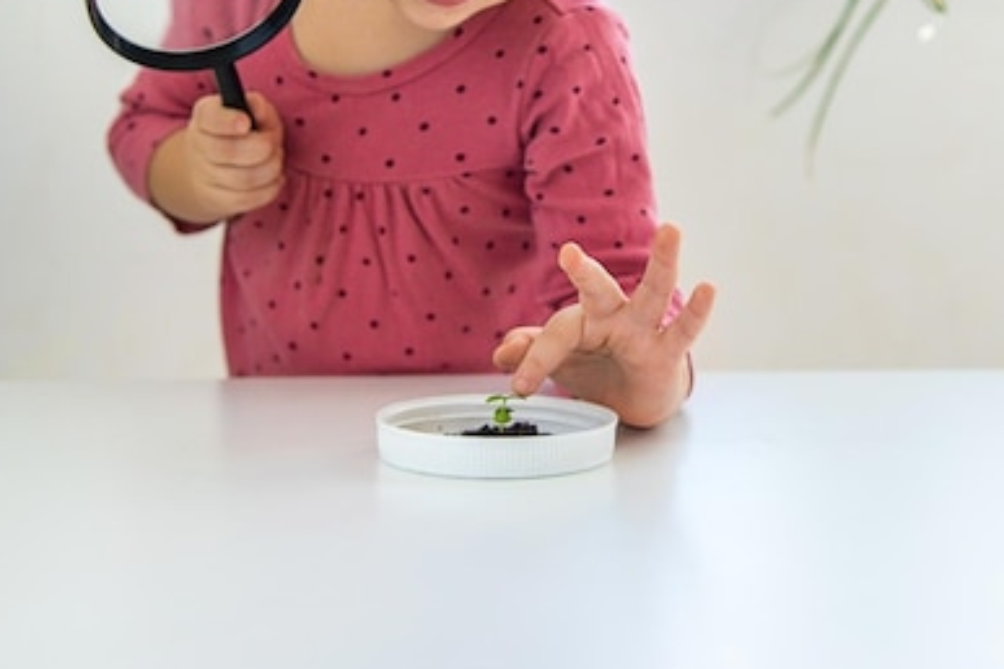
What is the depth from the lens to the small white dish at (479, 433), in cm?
89.6
